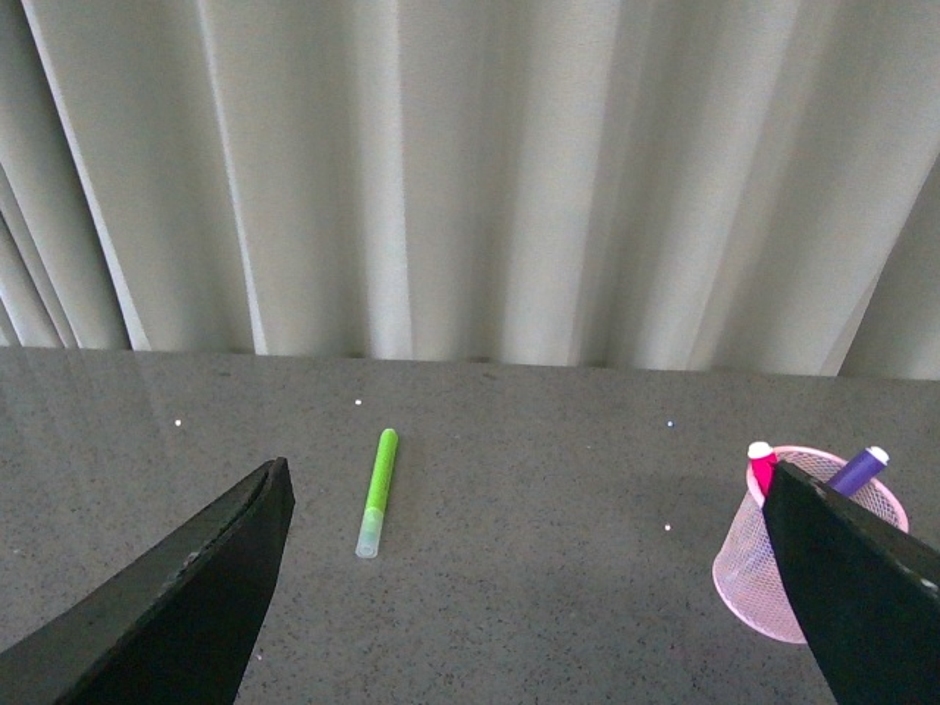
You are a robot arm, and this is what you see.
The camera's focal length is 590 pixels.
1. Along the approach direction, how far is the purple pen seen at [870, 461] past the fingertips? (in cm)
Around 21.1 cm
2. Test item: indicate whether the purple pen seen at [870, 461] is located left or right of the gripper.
Right
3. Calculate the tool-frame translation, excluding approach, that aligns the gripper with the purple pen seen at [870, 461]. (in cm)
Right 24.7 cm, down 17.1 cm
